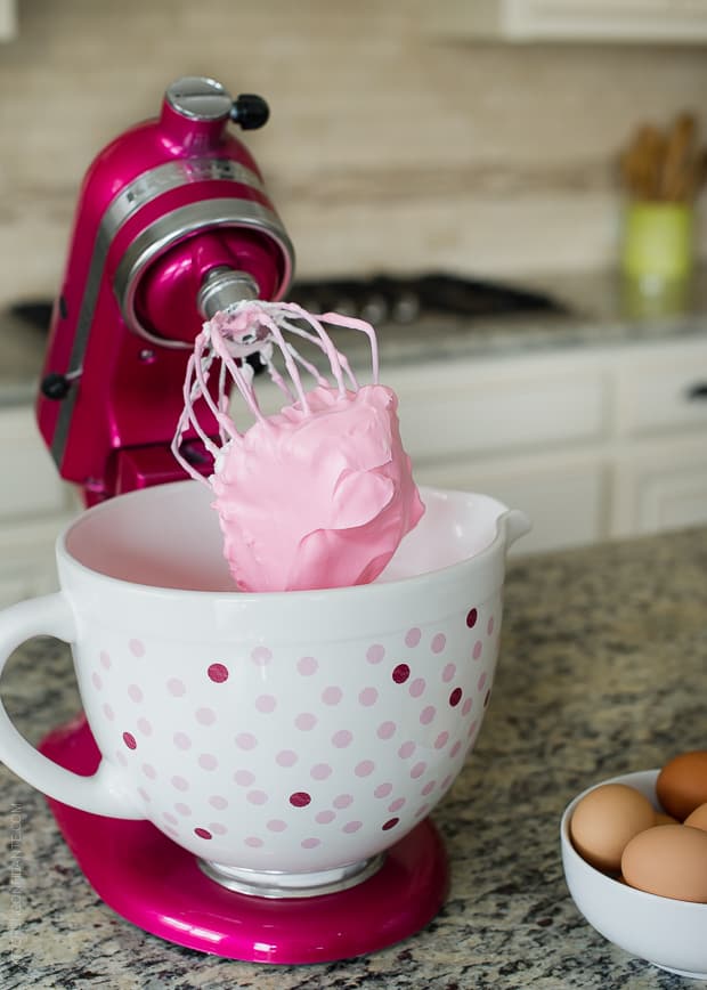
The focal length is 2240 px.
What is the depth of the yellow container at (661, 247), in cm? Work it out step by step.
Edges: (657, 202), (657, 280)
True size ~ 15.8 cm
Size in the image = 280 - 202 = 78 px
Depth = focal length * true size / size in the image = 2240 * 15.8 / 78 = 453.7 cm
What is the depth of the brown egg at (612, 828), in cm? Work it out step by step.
Edges: (635, 789), (581, 857)
True size ~ 4.7 cm
Size in the image = sqrt((635 - 581)**2 + (857 - 789)**2) = 87 px
Depth = focal length * true size / size in the image = 2240 * 4.7 / 87 = 121.0 cm
